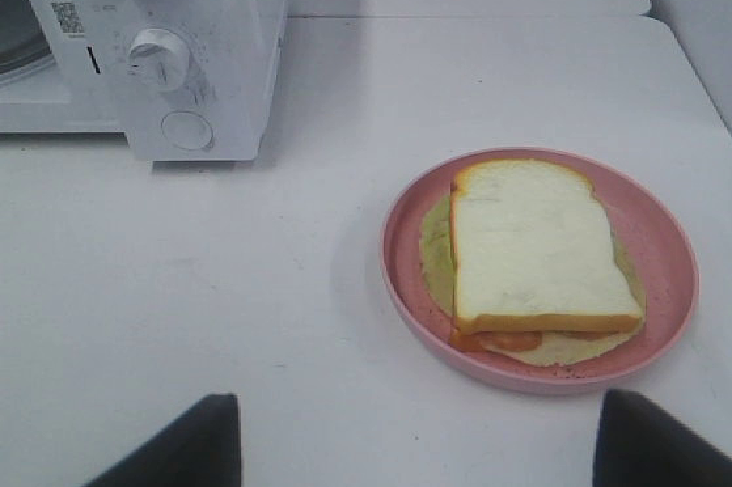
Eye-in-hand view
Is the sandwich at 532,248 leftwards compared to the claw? No
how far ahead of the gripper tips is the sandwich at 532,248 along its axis Around 28.4 centimetres forward.
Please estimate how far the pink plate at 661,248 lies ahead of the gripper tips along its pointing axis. About 32.7 centimetres along the axis.
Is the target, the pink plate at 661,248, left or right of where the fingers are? Right for the pink plate at 661,248.
